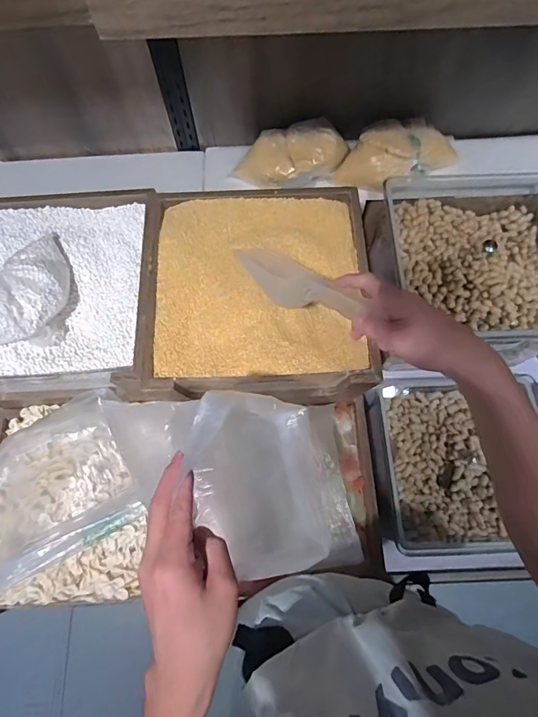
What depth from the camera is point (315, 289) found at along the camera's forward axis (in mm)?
477

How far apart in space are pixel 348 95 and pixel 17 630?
212.0 centimetres

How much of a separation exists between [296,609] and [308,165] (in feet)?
2.218

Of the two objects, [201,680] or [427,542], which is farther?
[427,542]

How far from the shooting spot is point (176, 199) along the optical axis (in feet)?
2.279

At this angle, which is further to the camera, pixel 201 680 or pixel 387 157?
pixel 387 157

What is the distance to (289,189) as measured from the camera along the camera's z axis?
0.704m

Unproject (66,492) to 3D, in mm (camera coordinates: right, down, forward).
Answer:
(-332, 219, 669)

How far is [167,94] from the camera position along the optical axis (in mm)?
695

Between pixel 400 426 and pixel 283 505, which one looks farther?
pixel 400 426

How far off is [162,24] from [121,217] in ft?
1.328

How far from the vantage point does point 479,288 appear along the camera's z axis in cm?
66.6

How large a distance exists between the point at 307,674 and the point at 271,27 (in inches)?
23.00

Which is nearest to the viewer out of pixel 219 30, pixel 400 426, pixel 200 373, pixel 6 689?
pixel 219 30

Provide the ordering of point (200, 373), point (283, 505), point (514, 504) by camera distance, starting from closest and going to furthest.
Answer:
point (514, 504) < point (283, 505) < point (200, 373)

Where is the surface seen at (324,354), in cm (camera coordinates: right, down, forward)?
(8.3, -0.6, 60.5)

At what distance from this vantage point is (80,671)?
4.851 ft

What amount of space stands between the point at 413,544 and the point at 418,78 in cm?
78.1

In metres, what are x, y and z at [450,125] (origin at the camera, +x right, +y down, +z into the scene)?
(0.343, -0.441, 0.774)

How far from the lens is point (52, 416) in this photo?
700mm

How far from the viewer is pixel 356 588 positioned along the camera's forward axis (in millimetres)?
535

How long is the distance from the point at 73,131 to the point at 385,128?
0.564 metres

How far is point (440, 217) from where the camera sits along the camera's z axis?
729mm
